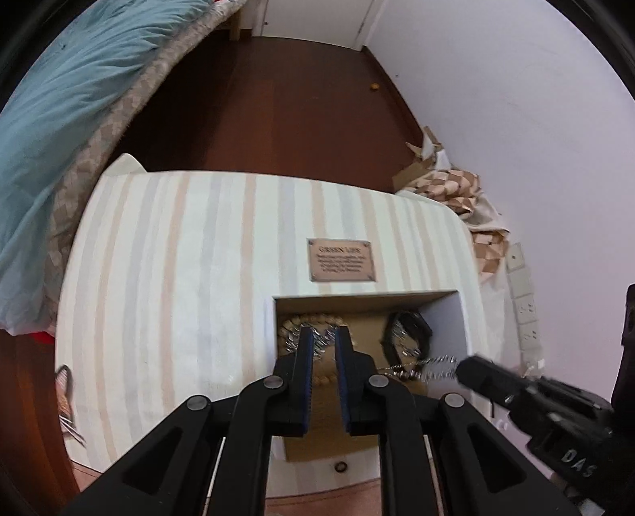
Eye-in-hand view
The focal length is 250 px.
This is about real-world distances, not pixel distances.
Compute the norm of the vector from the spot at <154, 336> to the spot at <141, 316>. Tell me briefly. That's roughly 1.0 inches.
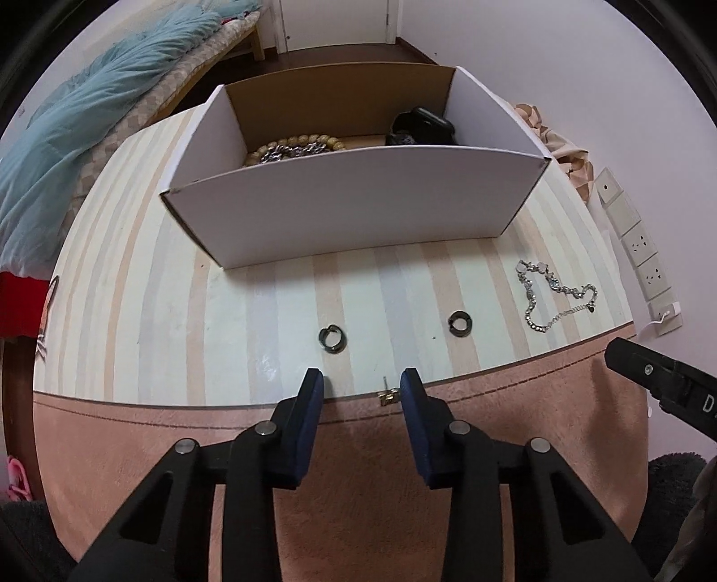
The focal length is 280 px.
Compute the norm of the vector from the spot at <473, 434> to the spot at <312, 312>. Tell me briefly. That's roughly 3.9 inches.
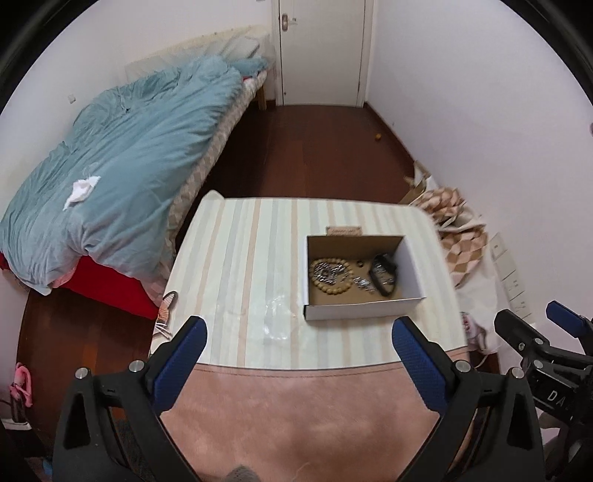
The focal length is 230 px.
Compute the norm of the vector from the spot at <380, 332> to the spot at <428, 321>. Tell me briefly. That's roughly 3.9 inches.
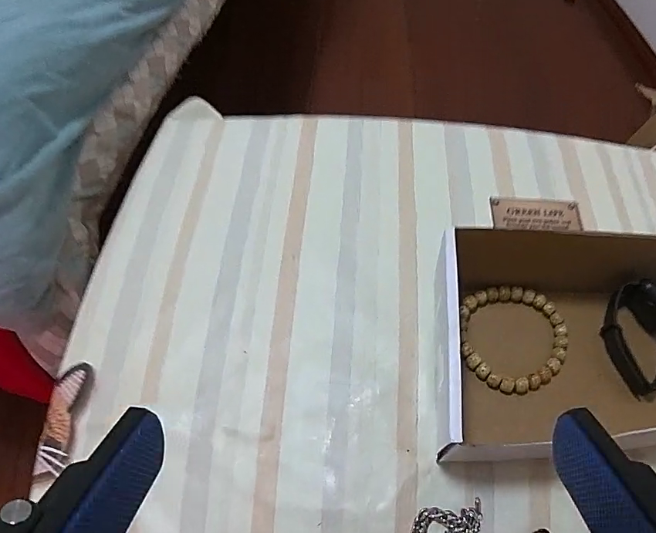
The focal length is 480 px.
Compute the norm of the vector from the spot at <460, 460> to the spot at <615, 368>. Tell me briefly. That's roughly 5.0 inches.
